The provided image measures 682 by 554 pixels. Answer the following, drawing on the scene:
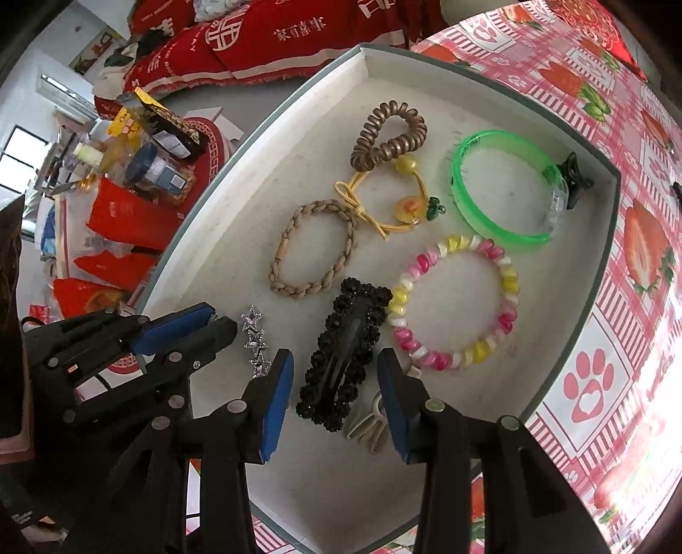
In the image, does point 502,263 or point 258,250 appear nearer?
point 502,263

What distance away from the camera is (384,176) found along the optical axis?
141mm

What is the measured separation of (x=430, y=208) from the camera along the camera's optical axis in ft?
0.40

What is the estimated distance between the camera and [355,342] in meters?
0.13

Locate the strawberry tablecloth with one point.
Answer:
(631, 324)

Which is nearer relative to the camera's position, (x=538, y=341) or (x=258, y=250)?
(x=538, y=341)

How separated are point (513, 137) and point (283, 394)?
0.19 m

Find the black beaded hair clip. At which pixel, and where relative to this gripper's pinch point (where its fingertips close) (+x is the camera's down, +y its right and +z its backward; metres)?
(345, 354), offset (-0.005, 0.005, 0.002)

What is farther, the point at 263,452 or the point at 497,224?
the point at 497,224

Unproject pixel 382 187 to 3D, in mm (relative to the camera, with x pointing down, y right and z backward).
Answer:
(-60, 28, -141)

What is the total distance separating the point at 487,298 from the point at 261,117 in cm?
118.1

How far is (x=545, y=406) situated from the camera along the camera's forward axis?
3.95 inches

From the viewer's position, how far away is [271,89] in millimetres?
939

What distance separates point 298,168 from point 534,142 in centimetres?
16.4

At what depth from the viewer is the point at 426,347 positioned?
12.2cm

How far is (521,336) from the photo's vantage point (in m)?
0.11

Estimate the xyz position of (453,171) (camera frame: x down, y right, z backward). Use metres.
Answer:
(-0.064, 0.064, -0.119)

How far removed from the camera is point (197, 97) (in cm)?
112.7

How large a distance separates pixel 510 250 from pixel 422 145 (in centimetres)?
8.1
